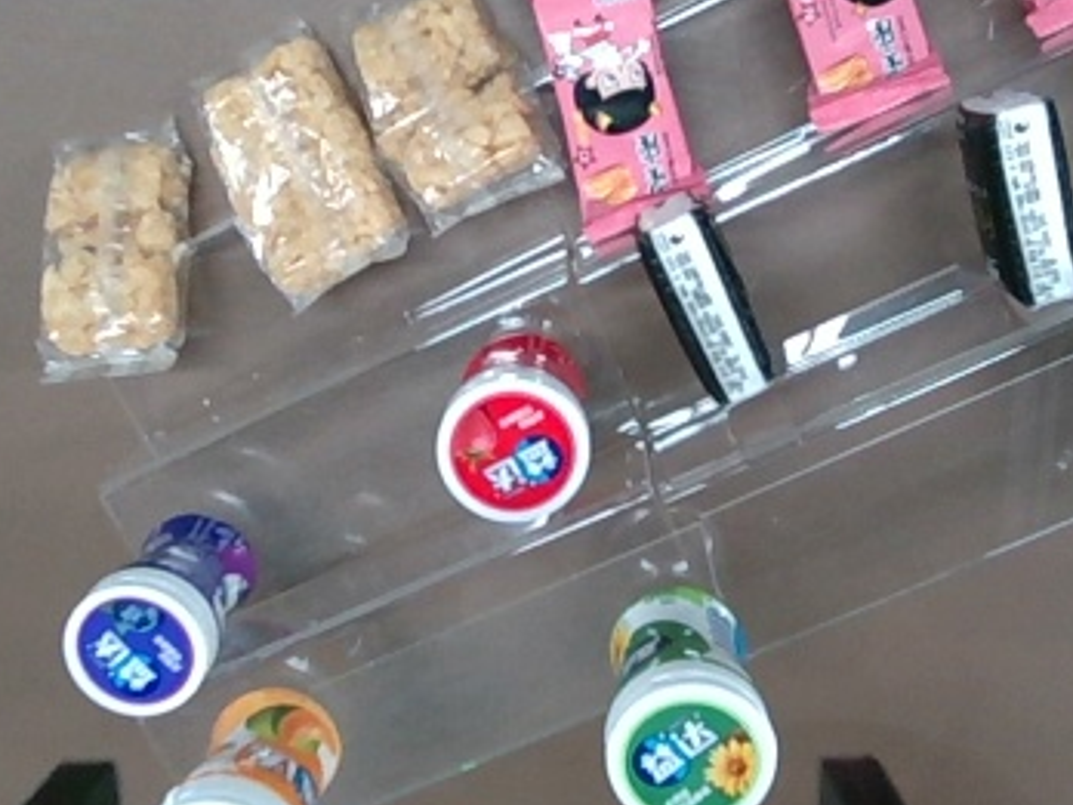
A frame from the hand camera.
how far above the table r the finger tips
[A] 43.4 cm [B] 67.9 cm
A

